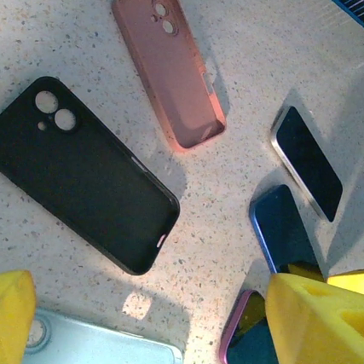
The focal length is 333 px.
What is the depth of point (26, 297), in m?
0.089
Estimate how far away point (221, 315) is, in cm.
28.9
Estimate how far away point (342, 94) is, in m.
0.523
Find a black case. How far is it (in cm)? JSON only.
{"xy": [81, 177], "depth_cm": 23.7}
